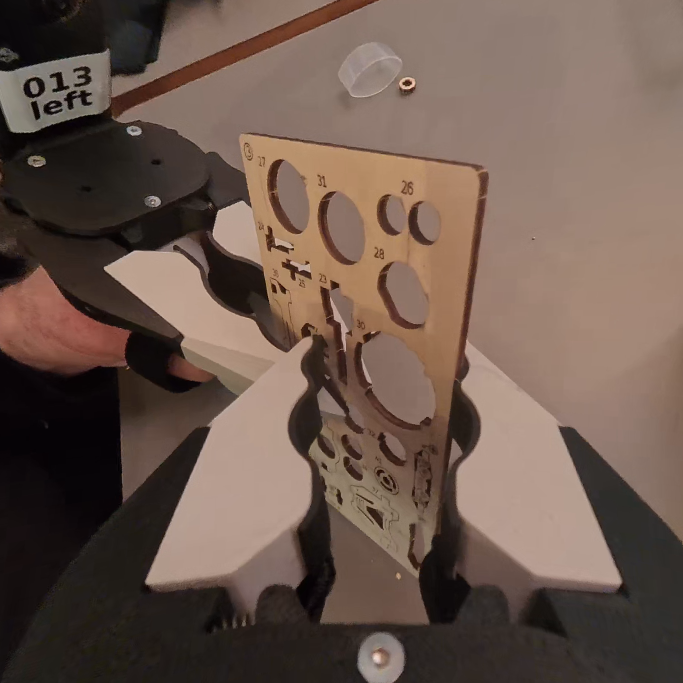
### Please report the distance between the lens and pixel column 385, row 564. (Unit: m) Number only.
0.193

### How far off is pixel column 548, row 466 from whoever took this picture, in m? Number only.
0.075

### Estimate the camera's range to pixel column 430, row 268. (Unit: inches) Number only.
4.0

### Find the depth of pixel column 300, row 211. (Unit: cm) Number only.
30.5

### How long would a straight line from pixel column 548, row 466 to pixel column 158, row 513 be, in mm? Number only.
75

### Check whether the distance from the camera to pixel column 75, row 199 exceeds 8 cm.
yes

